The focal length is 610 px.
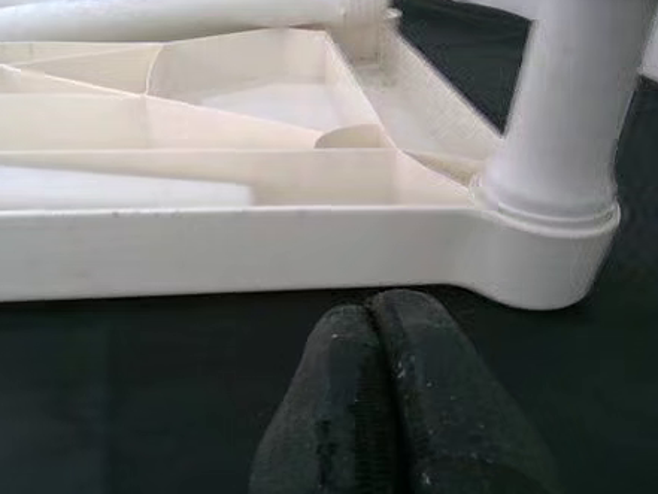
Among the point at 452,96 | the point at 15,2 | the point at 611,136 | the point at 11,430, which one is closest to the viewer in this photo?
the point at 11,430

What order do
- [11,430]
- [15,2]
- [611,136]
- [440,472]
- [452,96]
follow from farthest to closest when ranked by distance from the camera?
[15,2], [452,96], [611,136], [11,430], [440,472]

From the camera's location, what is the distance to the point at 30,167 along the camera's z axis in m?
0.231

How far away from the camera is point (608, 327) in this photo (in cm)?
22.6

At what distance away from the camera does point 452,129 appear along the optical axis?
0.336m

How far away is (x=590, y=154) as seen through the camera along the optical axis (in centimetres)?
20.8

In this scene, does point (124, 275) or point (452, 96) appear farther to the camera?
point (452, 96)

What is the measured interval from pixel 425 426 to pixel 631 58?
0.556ft

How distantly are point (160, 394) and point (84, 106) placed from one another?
0.537ft

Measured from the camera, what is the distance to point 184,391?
7.44 inches

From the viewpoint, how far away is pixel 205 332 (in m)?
0.212

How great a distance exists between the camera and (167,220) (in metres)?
0.205

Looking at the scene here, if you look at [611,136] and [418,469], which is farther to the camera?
[611,136]

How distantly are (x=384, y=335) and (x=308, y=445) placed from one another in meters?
0.022

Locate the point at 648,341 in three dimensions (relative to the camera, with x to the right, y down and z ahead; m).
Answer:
(0.118, 0.035, 0.220)

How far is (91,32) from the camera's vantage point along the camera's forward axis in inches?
16.25

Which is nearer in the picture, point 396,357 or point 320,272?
point 396,357

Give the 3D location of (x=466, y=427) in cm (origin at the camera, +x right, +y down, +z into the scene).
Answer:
(1.4, 1.9, 6.3)

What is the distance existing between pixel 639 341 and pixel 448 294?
0.071m

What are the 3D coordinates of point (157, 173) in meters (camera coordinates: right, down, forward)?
(-0.069, -0.029, 0.244)

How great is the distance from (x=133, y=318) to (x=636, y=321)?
188 millimetres

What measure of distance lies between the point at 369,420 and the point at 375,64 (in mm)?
430

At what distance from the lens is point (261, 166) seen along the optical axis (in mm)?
251
